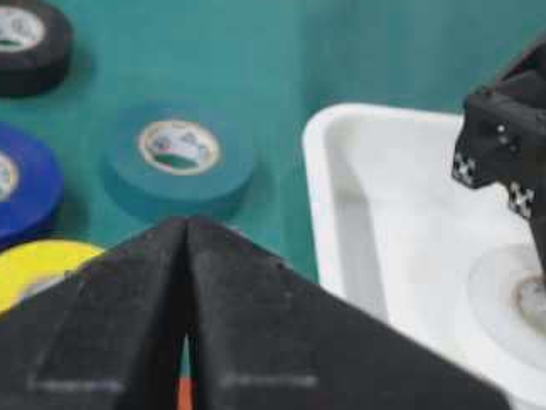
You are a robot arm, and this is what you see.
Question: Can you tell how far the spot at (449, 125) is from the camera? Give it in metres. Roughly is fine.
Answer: Depth: 0.54m.

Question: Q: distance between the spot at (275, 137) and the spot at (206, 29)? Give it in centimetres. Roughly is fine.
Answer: Around 10cm, point to point.

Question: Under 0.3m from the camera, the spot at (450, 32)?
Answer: no

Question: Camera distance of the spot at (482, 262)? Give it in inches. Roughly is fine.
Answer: About 19in from the camera.

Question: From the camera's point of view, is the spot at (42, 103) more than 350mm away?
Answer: yes

